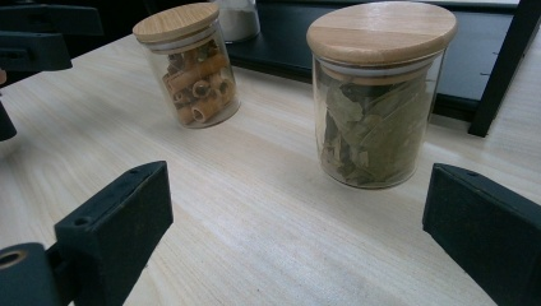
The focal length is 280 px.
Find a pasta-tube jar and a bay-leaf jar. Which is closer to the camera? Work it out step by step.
Pasta-tube jar: pixel (190, 66), depth ≈ 20.8 cm
Bay-leaf jar: pixel (375, 96), depth ≈ 12.2 cm
Comparison: 12.2 < 20.8
Closer to the camera: bay-leaf jar
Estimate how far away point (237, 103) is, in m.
0.249
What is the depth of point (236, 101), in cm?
24.7
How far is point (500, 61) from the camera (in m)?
0.150
